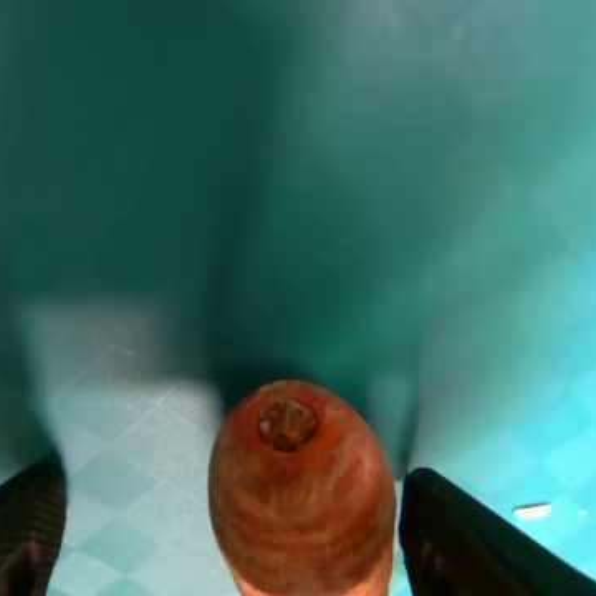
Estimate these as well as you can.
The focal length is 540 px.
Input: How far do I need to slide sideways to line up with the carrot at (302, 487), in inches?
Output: right 0.4 inches
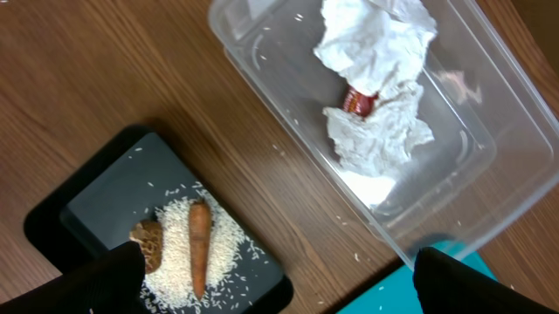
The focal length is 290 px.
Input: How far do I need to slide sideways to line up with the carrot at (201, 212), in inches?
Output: left 3.6 inches
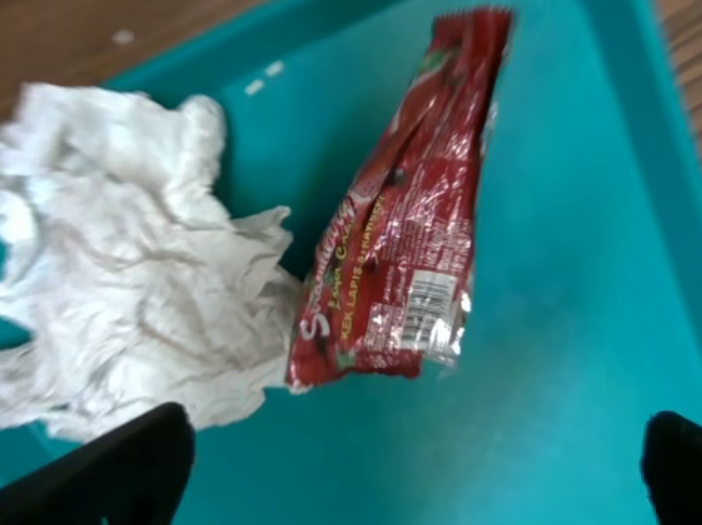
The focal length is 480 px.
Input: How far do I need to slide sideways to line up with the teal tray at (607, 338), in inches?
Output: right 3.1 inches
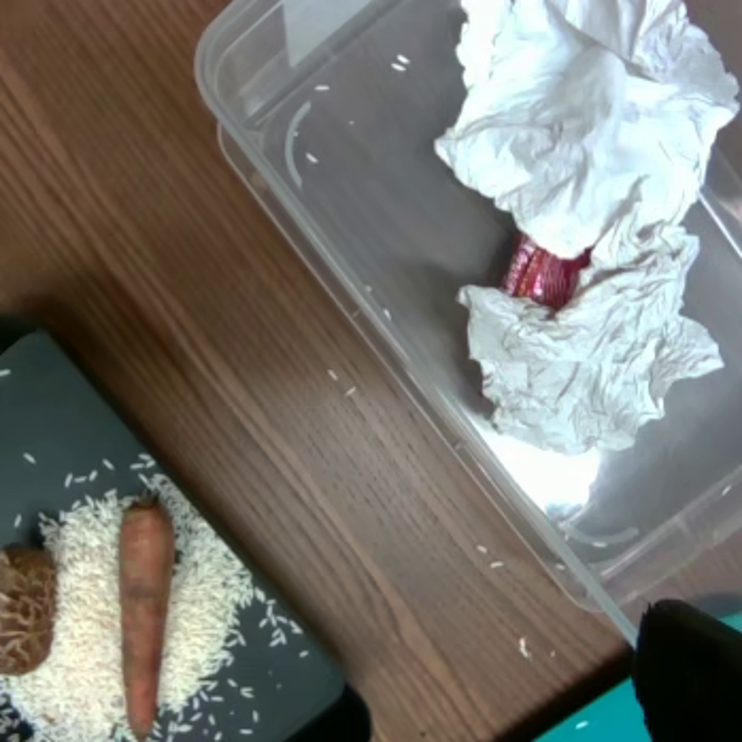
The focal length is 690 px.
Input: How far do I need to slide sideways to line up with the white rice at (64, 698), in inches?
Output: left 5.0 inches
